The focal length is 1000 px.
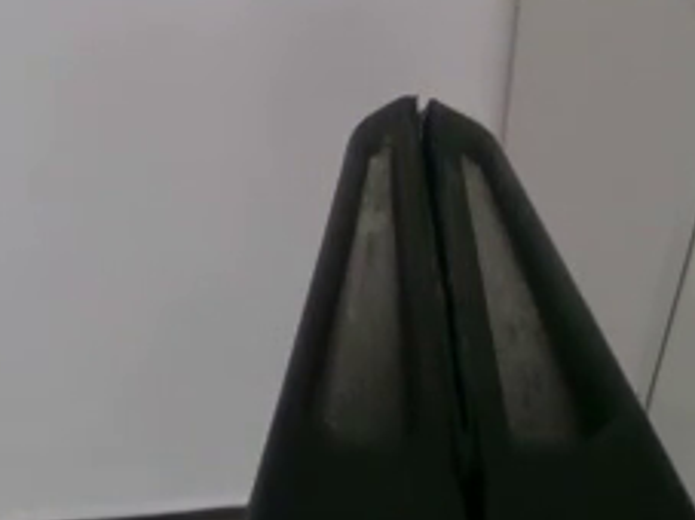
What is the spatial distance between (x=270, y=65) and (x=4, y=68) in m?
0.171

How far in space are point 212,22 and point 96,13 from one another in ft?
0.238

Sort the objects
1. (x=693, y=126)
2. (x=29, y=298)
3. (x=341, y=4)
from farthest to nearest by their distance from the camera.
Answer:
(x=29, y=298), (x=341, y=4), (x=693, y=126)

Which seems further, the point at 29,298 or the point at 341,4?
the point at 29,298

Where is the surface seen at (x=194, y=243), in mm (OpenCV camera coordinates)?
(-116, -14, 754)

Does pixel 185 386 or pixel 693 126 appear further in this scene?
pixel 185 386

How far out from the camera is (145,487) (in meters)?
0.956

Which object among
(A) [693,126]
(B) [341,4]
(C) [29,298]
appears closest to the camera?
(A) [693,126]

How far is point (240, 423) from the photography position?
90.7 centimetres

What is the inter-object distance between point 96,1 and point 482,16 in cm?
24.6

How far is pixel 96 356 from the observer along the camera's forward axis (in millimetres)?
828

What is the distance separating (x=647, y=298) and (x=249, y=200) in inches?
14.23

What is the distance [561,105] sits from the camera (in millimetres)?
548

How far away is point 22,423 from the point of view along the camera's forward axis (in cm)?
87.7

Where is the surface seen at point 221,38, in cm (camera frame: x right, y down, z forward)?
(-8.2, -14.4, 63.8)

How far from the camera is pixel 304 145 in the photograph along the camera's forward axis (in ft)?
2.302

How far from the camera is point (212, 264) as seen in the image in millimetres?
771

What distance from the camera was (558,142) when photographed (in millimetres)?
559

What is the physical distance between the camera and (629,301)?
45.8 centimetres

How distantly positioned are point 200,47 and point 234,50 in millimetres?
22

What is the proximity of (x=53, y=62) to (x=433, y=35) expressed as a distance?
0.809ft

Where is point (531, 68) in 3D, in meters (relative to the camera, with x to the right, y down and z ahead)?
(0.113, -0.119, 0.614)
